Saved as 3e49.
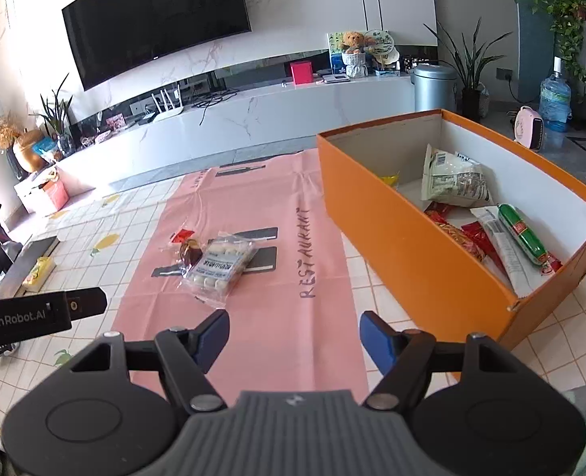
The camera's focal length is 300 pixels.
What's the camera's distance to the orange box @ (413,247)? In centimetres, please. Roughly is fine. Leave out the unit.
22

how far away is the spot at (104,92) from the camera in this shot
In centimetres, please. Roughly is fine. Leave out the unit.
162

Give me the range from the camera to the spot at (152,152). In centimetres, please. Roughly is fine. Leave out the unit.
170

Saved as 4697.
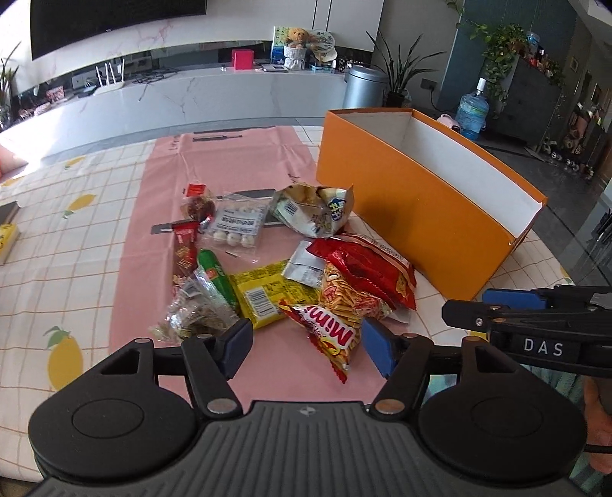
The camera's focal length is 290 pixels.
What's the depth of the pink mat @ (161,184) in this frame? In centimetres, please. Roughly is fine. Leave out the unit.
39

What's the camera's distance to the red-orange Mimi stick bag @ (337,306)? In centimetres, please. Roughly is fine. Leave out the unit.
23

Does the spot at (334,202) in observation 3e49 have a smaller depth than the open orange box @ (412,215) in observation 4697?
no

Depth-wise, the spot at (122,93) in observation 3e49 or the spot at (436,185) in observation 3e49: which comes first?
spot at (436,185) in observation 3e49

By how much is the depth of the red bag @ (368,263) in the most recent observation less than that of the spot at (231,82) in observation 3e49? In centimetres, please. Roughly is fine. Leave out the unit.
148

